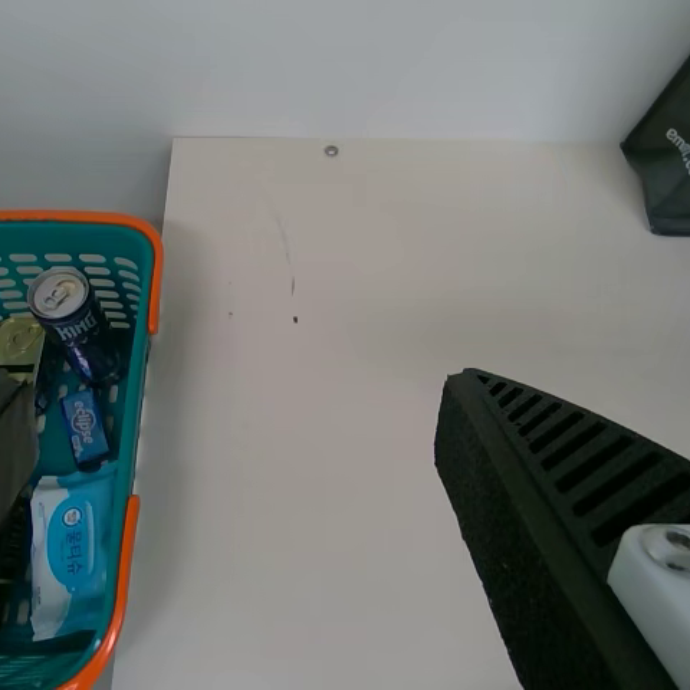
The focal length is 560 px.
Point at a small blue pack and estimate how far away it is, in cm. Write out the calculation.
Location: (71, 506)
Edge pixels: (62, 635), (74, 473)
Size in the image = sqrt((74 - 62)^2 + (635 - 473)^2) = 162 px
Actual size: about 14.0 cm
Distance from the camera = focal length * actual size / size in the image = 560 * 14.0 / 162 = 48.4 cm
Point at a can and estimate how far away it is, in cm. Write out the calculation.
Location: (65, 308)
Edge pixels: (52, 339), (103, 315)
Size in the image = sqrt((103 - 52)^2 + (339 - 315)^2) = 56 px
Actual size: about 5.0 cm
Distance from the camera = focal length * actual size / size in the image = 560 * 5.0 / 56 = 50.0 cm
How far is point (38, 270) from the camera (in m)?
0.55
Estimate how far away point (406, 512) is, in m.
0.43
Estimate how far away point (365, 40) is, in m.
0.50
